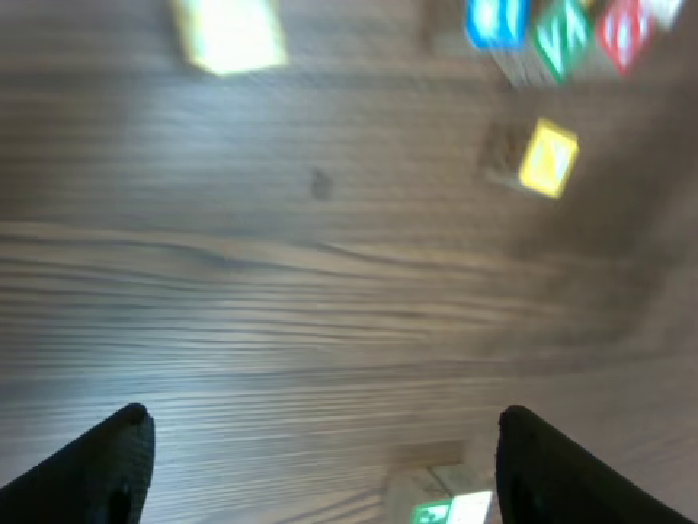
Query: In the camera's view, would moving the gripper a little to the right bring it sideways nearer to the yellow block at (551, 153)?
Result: yes
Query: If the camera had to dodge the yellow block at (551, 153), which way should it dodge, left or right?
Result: left
